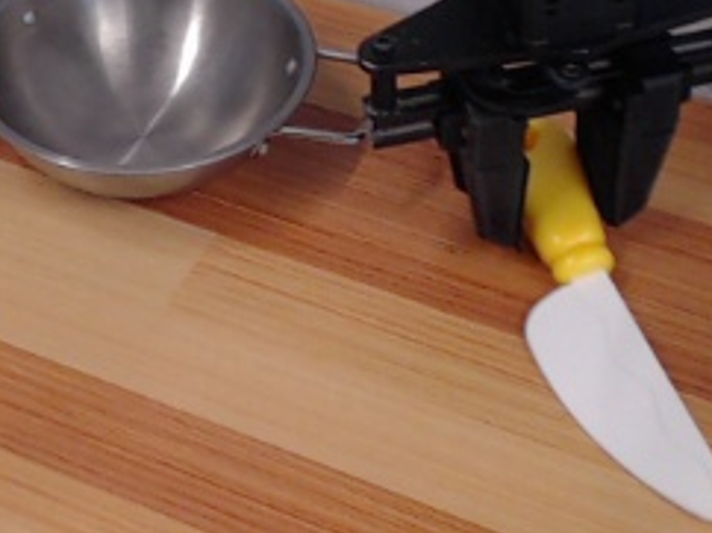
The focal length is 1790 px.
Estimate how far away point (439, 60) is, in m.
0.426
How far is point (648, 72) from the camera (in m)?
0.439
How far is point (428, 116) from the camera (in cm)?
44.1
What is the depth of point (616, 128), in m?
0.458
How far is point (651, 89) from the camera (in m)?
0.439
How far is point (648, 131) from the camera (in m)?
0.448
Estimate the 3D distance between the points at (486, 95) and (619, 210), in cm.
5.8
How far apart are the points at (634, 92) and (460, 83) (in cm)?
4.3
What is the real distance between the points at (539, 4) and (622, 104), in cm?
4.4
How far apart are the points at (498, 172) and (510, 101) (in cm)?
1.8
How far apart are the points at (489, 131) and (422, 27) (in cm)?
3.0
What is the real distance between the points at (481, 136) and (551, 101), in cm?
2.4
